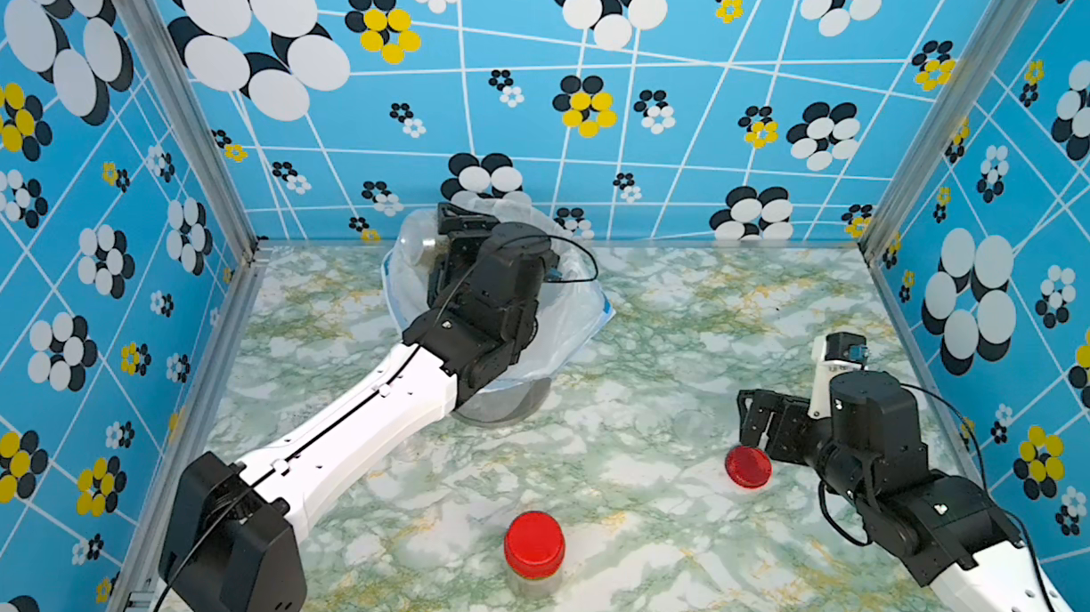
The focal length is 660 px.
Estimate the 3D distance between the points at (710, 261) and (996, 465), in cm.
53.0
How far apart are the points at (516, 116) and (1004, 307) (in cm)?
77.5
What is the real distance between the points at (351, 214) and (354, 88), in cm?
26.7
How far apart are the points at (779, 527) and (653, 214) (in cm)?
59.1
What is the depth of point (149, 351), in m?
0.971
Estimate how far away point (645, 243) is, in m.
1.266
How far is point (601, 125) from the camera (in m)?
1.081
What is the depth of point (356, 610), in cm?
82.7
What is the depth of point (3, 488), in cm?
69.8
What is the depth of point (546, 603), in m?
0.831
